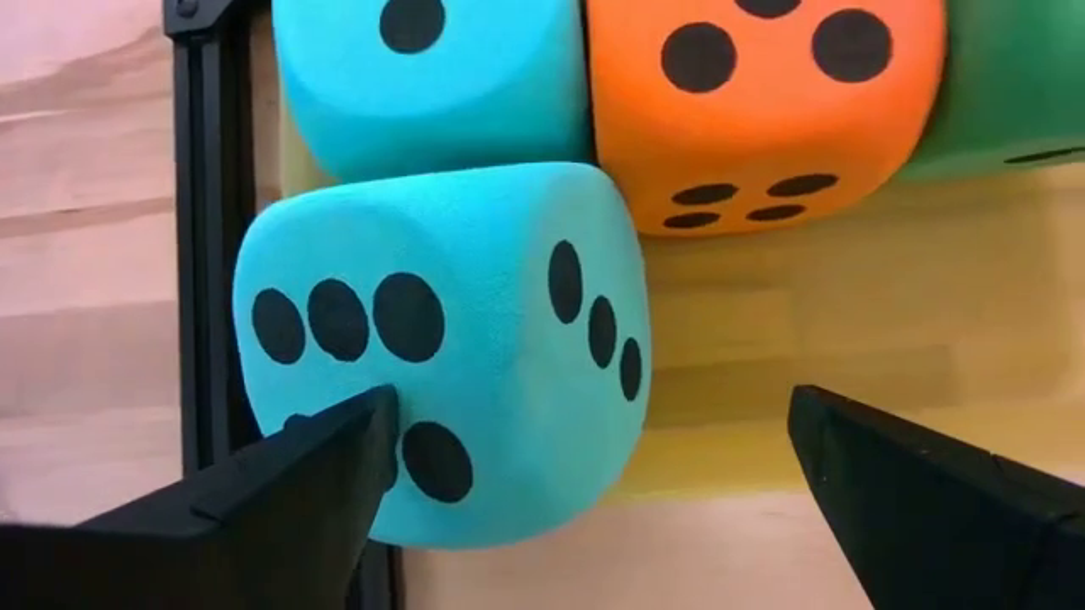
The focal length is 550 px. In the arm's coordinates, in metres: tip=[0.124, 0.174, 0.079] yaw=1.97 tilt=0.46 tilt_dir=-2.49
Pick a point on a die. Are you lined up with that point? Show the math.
Die: pixel (443, 285)
Where the gripper would land: (599, 402)
Gap right in the image ≈ -0.028 m
Gap up in the image ≈ 0.023 m
Image right, in the arm's axes = (cos(yaw), sin(yaw)) = (cos(1.97), sin(1.97)) = (-0.389, 0.921)
Image up, in the arm's axes = (-sin(yaw), cos(yaw)) = (-0.921, -0.389)
Move = gap right × image right + gap up × image up = -0.028 × (-0.389, 0.921) + 0.023 × (-0.921, -0.389) = (-0.010, -0.035) m
New position = tip + move = (0.124, 0.174) + (-0.010, -0.035) = (0.114, 0.139) m
Distance to move = √((-0.010)² + (-0.035)²) = 0.036 m
Lined up (within 0.02 m)? 0.036 ≥ 0.02, so no
